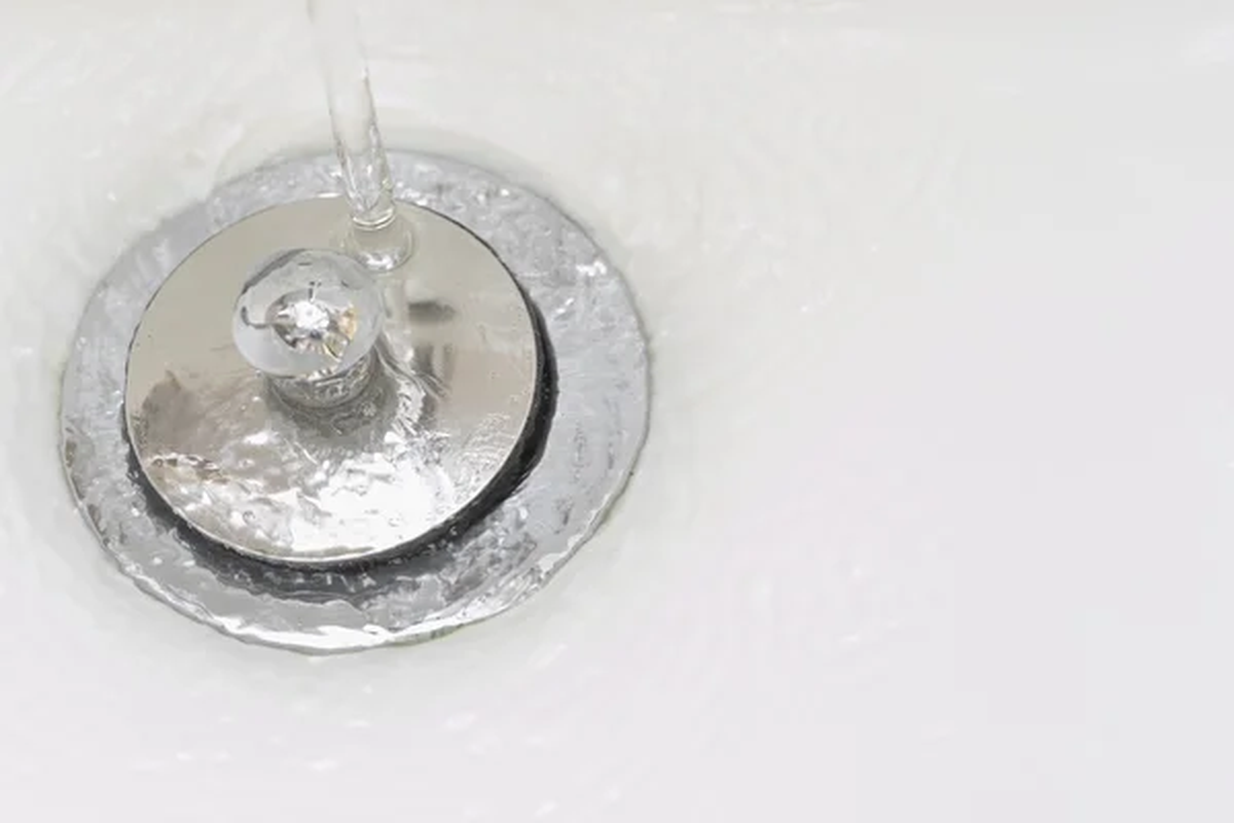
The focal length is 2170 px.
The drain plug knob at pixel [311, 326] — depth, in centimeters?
24.1 cm

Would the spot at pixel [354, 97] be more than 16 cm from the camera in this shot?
yes

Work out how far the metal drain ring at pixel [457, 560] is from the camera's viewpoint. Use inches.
10.0 in

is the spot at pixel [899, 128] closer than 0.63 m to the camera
yes

